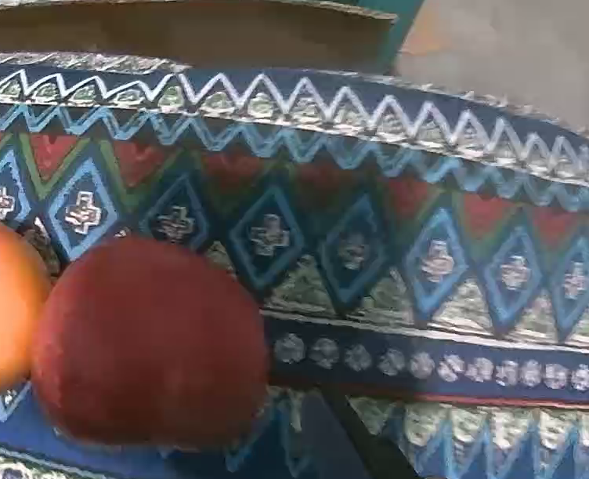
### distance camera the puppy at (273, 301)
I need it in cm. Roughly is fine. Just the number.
Not in view.

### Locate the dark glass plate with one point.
Can't see any dark glass plate.

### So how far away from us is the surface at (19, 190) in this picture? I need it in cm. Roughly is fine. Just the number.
17

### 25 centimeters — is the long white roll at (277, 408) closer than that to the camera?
Not in this picture.

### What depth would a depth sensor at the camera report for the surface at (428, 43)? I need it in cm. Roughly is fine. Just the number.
73

